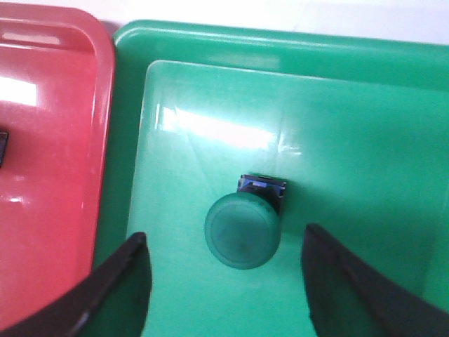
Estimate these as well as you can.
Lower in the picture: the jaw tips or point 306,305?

Point 306,305

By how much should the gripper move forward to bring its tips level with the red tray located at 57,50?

18.6 centimetres

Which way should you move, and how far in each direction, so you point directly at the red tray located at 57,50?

Left: 13.3 centimetres, up: 5.5 centimetres

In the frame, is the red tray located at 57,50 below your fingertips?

No

